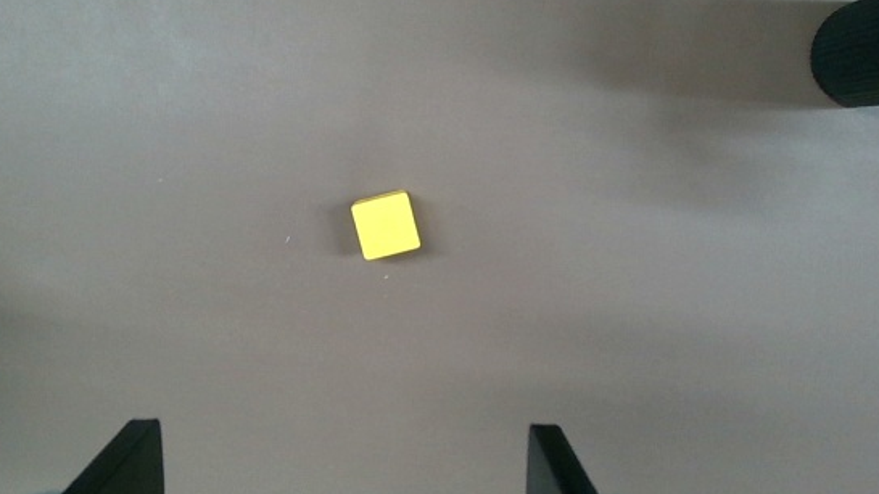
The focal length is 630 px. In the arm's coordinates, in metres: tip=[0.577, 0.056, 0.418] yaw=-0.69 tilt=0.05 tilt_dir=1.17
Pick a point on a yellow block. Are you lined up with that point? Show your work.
Yellow block: at (385, 226)
Going straight down, the gripper lands at: (382, 253)
Gap right in the picture ≈ 0.004 m
Gap up in the picture ≈ 0.024 m
Picture right, in the arm's axes = (cos(yaw), sin(yaw)) = (cos(-0.69), sin(-0.69)) = (0.771, -0.637)
Picture up, in the arm's axes = (-sin(yaw), cos(yaw)) = (0.637, 0.771)
Move = gap right × picture right + gap up × picture up = 0.004 × (0.771, -0.637) + 0.024 × (0.637, 0.771) = (0.018, 0.016) m
Target = tip + move = (0.577, 0.056) + (0.018, 0.016) = (0.595, 0.072) m
Length of the move = √(0.018² + 0.016²) = 0.024 m
Lined up (within 0.02 m)? 0.024 ≥ 0.02, so no
